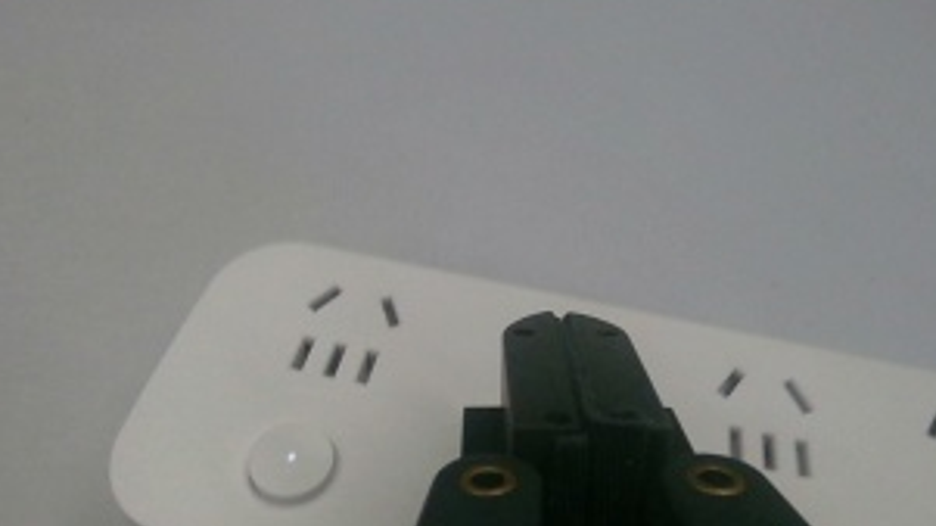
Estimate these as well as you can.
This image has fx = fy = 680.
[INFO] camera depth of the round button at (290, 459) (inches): 4.6
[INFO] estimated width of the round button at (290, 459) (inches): 0.6
